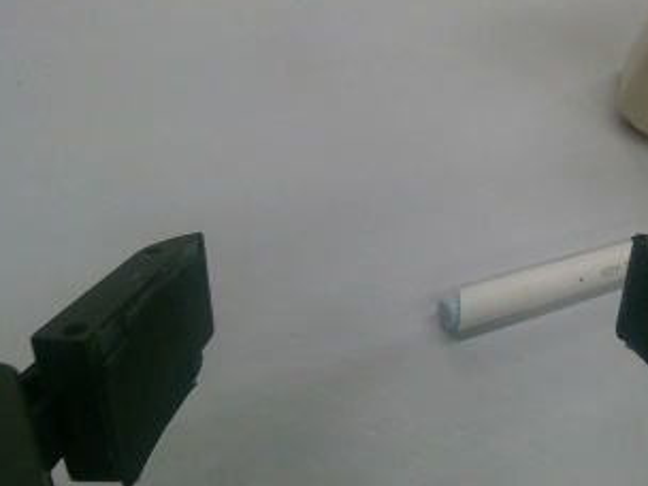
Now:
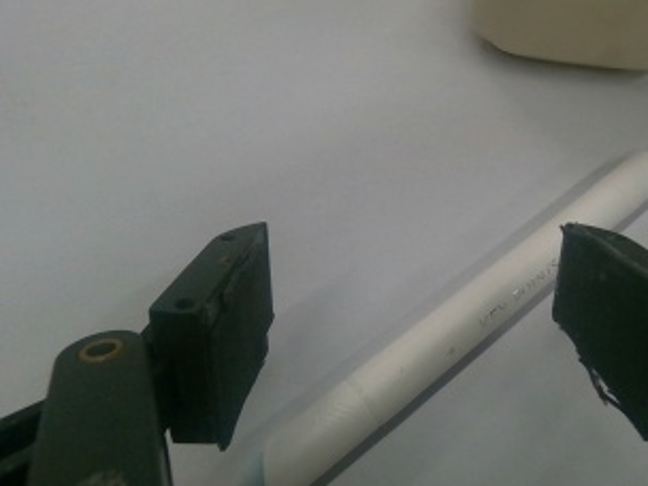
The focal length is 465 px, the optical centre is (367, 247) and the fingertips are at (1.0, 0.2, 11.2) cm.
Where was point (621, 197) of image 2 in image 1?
out of view
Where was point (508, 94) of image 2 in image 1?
[634, 159]
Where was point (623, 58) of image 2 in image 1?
out of view
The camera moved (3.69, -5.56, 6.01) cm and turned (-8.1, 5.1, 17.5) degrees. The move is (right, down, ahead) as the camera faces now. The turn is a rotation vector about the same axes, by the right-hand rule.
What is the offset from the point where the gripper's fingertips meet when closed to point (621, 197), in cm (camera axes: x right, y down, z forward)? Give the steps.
In image 1: out of view, so can't triangulate
Estimated depth ≈ 13.5 cm
Right of the camera = (x − centre x) × depth / focal length = (621 − 367) × 13.5 / 465 = 7.4 cm
Down from the camera = (y − centre y) × depth / focal length = (197 − 247) × 13.5 / 465 = -1.5 cm
Offset = (right, down, depth) − fingertips = (7.4, -1.5, 13.5) − (1.0, 0.2, 11.2) = (6.4, -1.7, 2.3) cm
Would the fingertips close on that exact spot? no
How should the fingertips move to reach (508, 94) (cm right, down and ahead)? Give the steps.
In image 1: (634, 159)
Lens distortion: small
With the camera's turn undone = (634, 159) rotated by (8.1, -5.1, -17.5) degrees = (545, 23)
Disparity in y = 23 − 94 = -71 px
Pixels from centre = 23 − 247 = -224 px
Depth = (focal length × move down − pixels from centre × move ahead) / disparity = (465 × (-5.56) − (-224) × 6.01) / (-71) = (-2585.4 − (-1346.24)) / (-71) = -1239.16 / (-71) = 17.5 cm
Right of the camera = (x − centre x) × depth / focal length = (508 − 367) × 17.5 / 465 = 5.3 cm
Down from the camera = (y − centre y) × depth / focal length = (94 − 247) × 17.5 / 465 = -5.8 cm
Offset = (right, down, depth) − fingertips = (5.3, -5.8, 17.5) − (1.0, 0.2, 11.2) = (4.3, -6.0, 6.3) cm
Would the fingertips close on that exact spot? no
